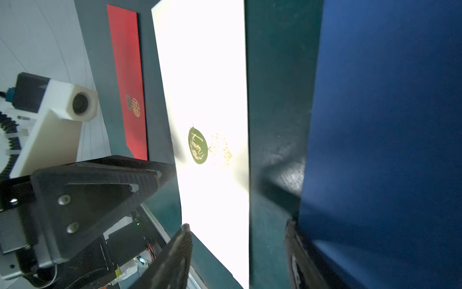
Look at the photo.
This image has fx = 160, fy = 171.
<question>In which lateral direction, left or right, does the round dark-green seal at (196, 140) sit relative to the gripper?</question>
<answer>left</answer>
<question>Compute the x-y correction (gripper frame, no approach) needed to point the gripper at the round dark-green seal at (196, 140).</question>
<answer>35 millimetres left / 25 millimetres up</answer>
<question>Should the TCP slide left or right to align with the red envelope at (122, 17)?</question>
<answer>left</answer>
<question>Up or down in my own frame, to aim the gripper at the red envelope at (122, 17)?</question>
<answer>up</answer>
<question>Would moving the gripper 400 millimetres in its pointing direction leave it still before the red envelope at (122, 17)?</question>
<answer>no</answer>
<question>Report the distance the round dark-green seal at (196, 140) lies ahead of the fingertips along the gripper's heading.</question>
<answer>66 millimetres</answer>
